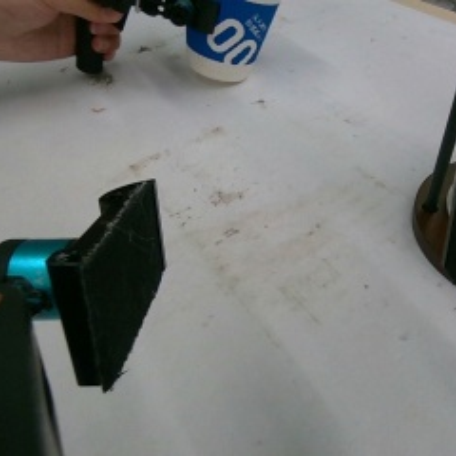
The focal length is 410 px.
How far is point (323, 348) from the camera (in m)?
0.19
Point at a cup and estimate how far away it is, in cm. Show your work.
Position in the image: (223, 52)
Edges: (187, 40), (263, 40)
Size in the image = 263 - 187 = 76 px
Actual size ≈ 6.3 cm
Depth = focal length × actual size / size in the image = 410 × 6.3 / 76 = 34.0 cm
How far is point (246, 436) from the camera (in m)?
0.17
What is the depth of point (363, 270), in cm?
21.9
